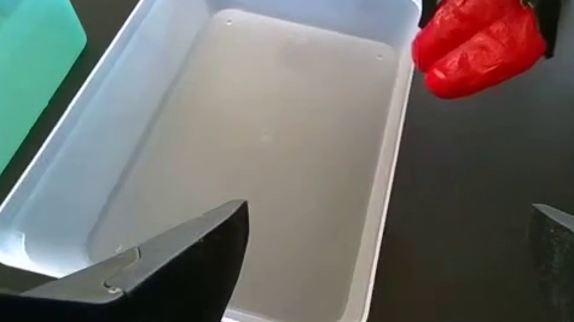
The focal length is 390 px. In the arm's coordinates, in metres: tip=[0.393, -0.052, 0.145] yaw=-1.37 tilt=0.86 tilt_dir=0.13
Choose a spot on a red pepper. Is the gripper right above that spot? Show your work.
Red pepper: pixel (479, 44)
Going straight down, the gripper lands at: (343, 302)
Gap right in the picture ≈ 0.068 m
Gap up in the picture ≈ 0.120 m
Picture right, in the arm's axes = (cos(yaw), sin(yaw)) = (cos(-1.37), sin(-1.37)) = (0.199, -0.980)
Picture up, in the arm's axes = (-sin(yaw), cos(yaw)) = (0.980, 0.199)
Move = gap right · picture right + gap up · picture up = 0.068 · (0.199, -0.980) + 0.120 · (0.980, 0.199) = (0.131, -0.043) m
Goal = tip + move = (0.393, -0.052) + (0.131, -0.043) = (0.524, -0.095) m
Distance to move = √(0.131² + (-0.043)²) = 0.138 m
Lined up (within 0.02 m)? 0.138 ≥ 0.02, so no
